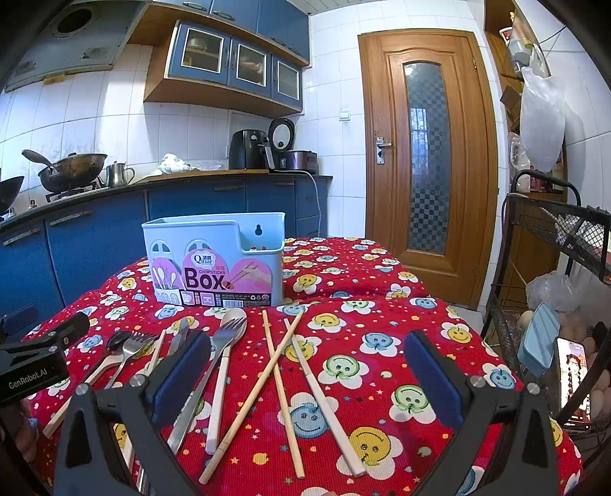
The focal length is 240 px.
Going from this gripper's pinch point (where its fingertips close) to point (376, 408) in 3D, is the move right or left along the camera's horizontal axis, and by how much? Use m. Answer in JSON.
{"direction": "right", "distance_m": 0.046}

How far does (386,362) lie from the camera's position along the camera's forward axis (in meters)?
0.175

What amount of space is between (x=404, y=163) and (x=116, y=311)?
150.6 centimetres

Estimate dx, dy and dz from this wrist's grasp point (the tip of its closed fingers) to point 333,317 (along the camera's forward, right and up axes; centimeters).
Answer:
(12.0, 2.8, -2.1)

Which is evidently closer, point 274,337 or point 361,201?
point 274,337

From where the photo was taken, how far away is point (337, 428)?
0.112m

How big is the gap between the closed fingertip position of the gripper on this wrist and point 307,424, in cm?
6.4

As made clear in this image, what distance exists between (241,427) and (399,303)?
0.219 metres

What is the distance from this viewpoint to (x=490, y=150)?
0.930 m

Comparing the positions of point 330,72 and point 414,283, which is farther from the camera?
point 330,72

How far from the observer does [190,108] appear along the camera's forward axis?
1.070 metres

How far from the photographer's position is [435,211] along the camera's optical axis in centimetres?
125.5

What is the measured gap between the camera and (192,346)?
0.087 m

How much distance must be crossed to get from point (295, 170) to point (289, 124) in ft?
1.468

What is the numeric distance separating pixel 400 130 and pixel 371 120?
0.671ft

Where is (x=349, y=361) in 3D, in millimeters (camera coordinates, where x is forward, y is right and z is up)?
(178, 35, -79)

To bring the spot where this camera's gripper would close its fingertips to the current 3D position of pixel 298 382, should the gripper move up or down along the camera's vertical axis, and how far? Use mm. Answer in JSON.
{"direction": "down", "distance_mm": 52}

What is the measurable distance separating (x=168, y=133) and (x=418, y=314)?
1449mm

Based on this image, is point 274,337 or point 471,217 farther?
point 471,217

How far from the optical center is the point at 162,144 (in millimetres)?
1006

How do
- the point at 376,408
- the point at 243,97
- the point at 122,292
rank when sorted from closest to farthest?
the point at 376,408, the point at 122,292, the point at 243,97

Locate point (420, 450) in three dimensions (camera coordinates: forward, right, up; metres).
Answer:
(0.093, 0.067, -0.109)

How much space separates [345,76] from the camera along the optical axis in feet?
4.101

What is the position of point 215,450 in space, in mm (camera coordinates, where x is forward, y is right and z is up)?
(97, -53, -108)

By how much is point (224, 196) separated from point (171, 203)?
9.74 inches

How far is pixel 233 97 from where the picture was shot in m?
1.089

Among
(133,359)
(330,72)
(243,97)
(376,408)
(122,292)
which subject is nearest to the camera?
(376,408)
